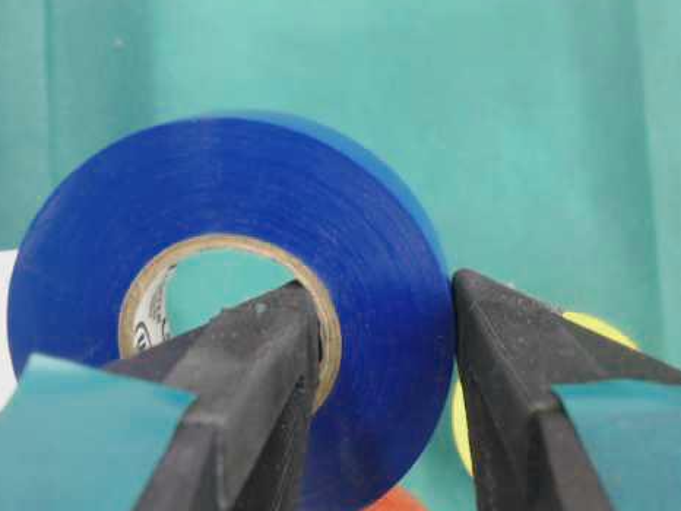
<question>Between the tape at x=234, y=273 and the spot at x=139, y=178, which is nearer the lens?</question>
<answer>spot at x=139, y=178</answer>
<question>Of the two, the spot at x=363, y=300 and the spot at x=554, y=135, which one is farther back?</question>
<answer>spot at x=554, y=135</answer>
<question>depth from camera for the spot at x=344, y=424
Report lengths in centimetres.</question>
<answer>15.3</answer>
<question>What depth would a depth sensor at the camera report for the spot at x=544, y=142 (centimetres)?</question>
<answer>36.6</answer>
